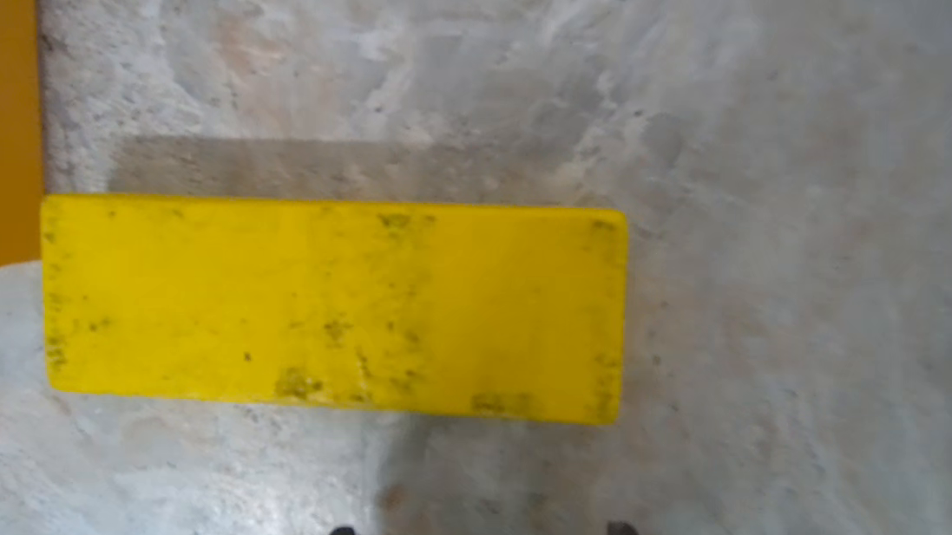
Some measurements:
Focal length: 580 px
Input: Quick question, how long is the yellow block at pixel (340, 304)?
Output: 90mm.
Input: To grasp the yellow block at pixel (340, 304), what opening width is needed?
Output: 29mm.
